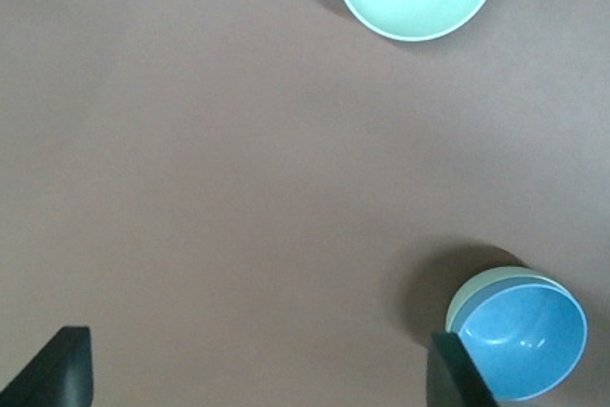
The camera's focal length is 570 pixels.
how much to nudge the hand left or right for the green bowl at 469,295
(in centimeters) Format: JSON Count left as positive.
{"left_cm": -17.7}
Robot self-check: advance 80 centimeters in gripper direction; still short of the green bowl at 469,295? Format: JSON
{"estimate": false}
